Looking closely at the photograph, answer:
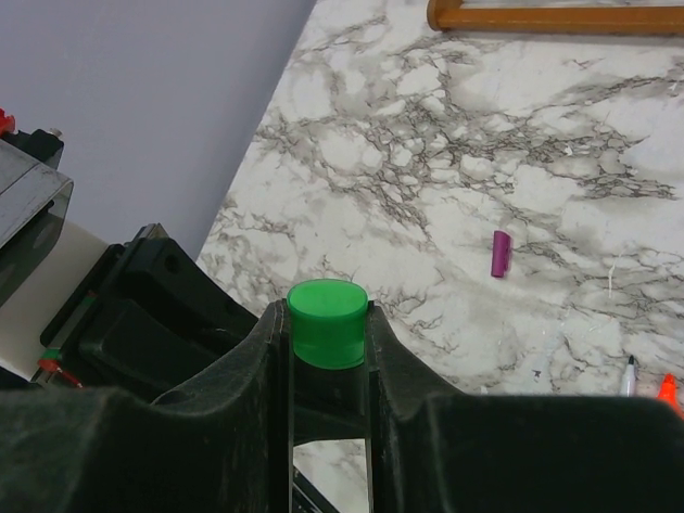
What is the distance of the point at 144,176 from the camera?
2.061 feet

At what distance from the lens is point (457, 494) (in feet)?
0.108

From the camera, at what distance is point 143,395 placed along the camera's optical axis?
0.153m

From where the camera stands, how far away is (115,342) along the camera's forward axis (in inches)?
5.63

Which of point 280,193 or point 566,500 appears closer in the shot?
point 566,500

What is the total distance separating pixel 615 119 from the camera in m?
0.355

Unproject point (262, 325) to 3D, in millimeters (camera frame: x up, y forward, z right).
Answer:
(-19, 119, -22)

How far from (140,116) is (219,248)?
21.7cm

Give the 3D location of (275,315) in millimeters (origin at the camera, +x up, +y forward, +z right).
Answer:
(-18, 130, -20)

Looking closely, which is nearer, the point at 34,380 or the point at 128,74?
the point at 34,380

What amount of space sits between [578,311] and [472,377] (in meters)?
0.103

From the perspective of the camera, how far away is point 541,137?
0.391 metres

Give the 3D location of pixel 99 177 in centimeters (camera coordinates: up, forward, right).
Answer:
(10.9, 58.6, -33.4)

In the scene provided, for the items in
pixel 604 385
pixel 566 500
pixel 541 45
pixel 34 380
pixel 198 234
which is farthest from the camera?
pixel 198 234

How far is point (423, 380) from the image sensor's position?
0.082 metres

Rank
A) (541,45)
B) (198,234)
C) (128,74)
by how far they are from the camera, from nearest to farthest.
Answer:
(541,45) < (128,74) < (198,234)

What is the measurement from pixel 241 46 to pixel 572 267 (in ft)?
1.937

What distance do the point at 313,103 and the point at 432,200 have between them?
267mm

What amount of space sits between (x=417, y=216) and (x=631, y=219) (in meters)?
0.192

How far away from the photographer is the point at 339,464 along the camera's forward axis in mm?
428

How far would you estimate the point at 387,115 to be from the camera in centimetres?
51.7

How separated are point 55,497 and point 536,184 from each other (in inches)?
16.20

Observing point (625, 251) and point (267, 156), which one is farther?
point (267, 156)
